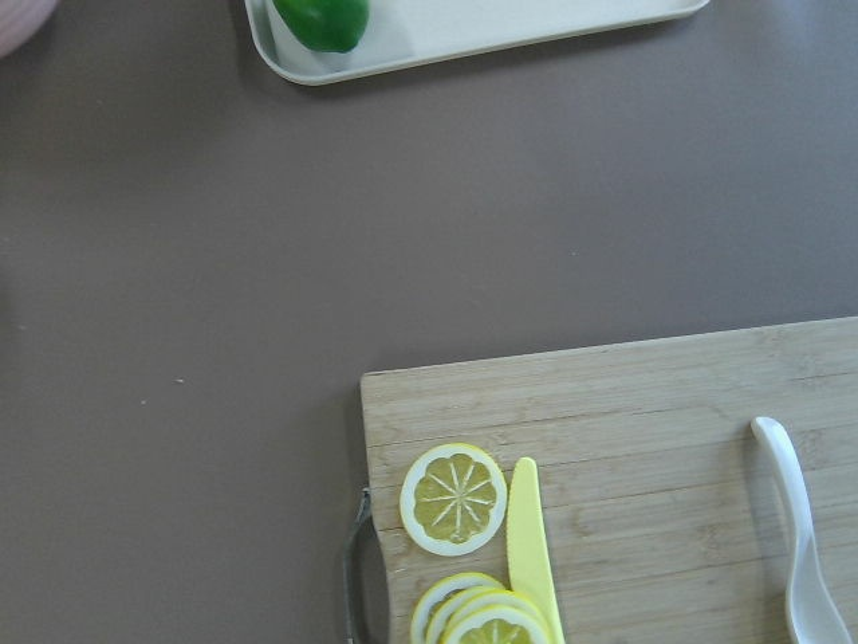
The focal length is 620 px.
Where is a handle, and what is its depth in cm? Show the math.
Position in the image: (770, 432)
Endpoints: (765, 417), (808, 541)
Size in pixels = √((808 − 765)² + (541 − 417)²) = 131 px
Actual size ≈ 7.0 cm
Distance from the camera = focal length × actual size / size in pixels = 620 × 7.0 / 131 = 33.1 cm
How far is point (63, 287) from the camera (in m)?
0.349
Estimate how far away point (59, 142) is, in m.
0.361
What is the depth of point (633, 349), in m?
0.362
